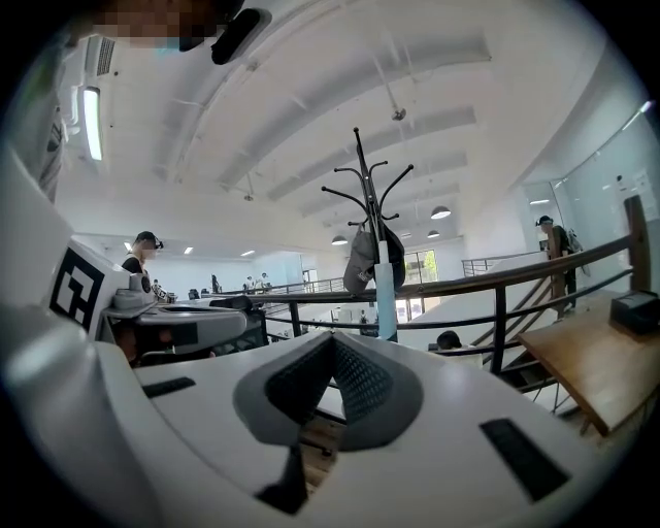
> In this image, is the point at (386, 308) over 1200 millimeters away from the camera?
no
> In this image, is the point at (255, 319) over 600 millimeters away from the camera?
yes
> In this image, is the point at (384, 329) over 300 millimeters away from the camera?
yes
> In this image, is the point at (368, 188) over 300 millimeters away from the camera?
yes
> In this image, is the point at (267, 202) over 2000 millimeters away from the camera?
yes
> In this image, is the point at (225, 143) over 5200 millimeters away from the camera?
no
